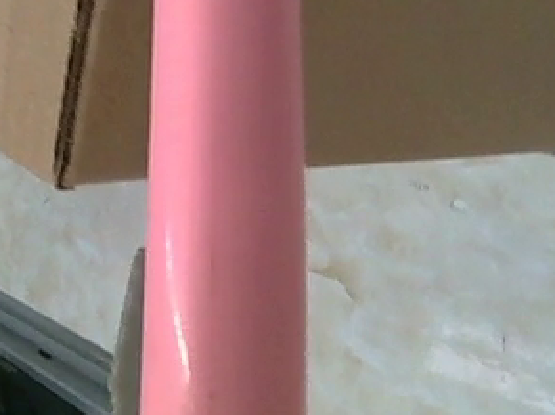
Operator: Does the spot at pixel 142,39 lie beyond 5 centimetres of the camera?
a: No b: Yes
Robot: b: Yes
Operator: Range to the spot at pixel 75,6?
a: 10.1 centimetres b: 4.2 centimetres c: 2.7 centimetres d: 6.5 centimetres
Robot: a: 10.1 centimetres
Operator: Tell me the distance from the viewpoint to the spot at pixel 79,33.
a: 10.1 centimetres b: 3.6 centimetres c: 7.1 centimetres d: 5.0 centimetres
Robot: a: 10.1 centimetres
